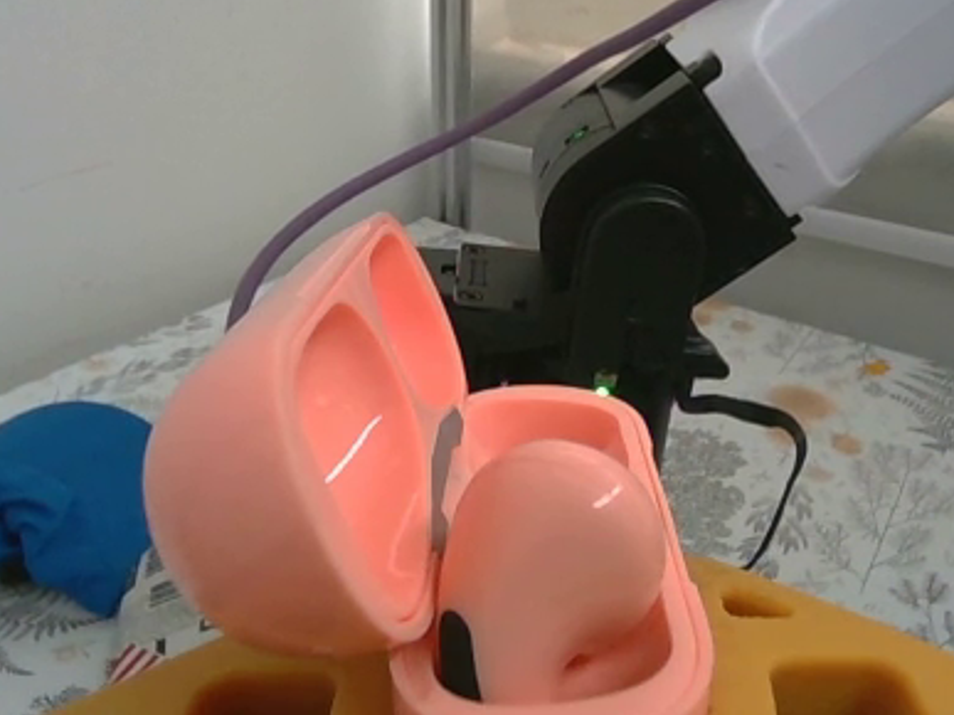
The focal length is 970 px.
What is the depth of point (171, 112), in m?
0.770
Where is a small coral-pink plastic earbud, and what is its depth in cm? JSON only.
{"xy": [553, 563], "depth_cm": 6.2}
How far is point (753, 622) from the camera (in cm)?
8.0
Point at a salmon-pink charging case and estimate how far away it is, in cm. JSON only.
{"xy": [297, 489], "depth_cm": 5.6}
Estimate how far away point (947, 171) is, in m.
0.810
